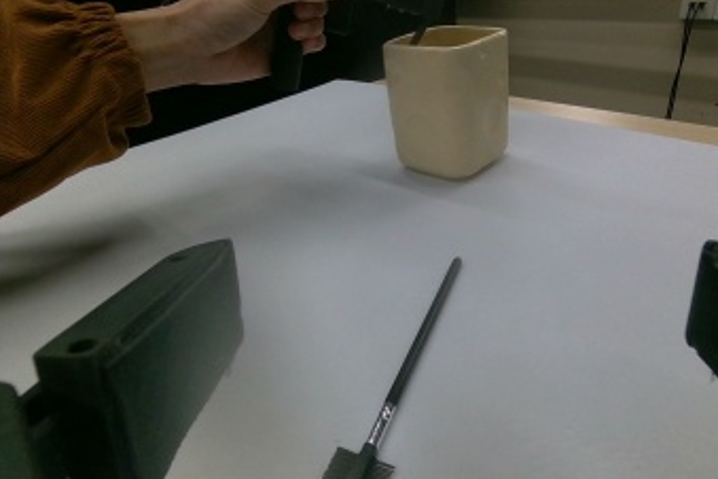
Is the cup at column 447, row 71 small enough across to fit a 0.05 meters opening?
no

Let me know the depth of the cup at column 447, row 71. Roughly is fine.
It's roughly 34 centimeters from the lens.

